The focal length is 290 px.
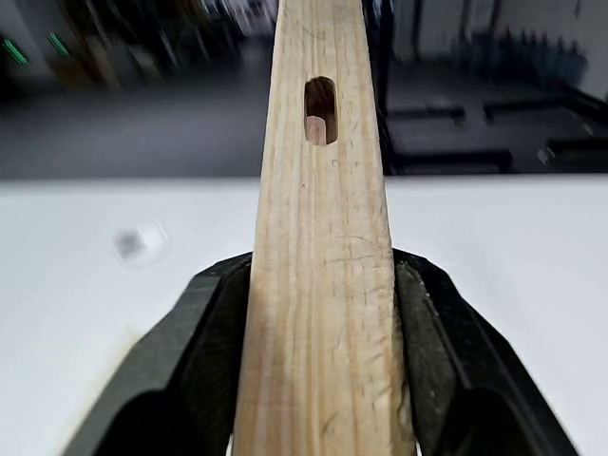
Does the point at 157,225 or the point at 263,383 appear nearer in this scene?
the point at 263,383

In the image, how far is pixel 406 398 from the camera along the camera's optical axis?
0.066m

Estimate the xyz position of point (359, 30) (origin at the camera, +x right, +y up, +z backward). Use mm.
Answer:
(20, 87, -120)

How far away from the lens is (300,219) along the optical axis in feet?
0.293

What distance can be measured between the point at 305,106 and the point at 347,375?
0.298ft

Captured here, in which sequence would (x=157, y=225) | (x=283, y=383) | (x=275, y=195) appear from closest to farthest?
1. (x=283, y=383)
2. (x=275, y=195)
3. (x=157, y=225)

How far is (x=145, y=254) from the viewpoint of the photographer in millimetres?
309

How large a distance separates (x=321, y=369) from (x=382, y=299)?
2.3 cm

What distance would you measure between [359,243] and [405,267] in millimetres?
15

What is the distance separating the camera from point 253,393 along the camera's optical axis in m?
0.068

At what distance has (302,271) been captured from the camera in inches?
3.21

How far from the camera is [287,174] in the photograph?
9.6cm

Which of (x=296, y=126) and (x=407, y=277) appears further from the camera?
(x=296, y=126)

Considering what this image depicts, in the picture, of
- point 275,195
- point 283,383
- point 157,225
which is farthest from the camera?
point 157,225

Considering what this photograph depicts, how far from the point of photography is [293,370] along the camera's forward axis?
7.0cm

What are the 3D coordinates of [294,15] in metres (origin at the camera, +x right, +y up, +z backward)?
(-0.007, 0.097, -0.123)

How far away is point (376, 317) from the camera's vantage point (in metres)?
0.074

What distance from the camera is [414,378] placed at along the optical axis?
64 millimetres

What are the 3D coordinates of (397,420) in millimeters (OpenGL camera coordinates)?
(19, -40, -64)

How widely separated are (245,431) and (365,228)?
60mm

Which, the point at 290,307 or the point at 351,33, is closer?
the point at 290,307

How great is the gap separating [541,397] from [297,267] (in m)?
0.058

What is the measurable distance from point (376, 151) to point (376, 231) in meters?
0.030
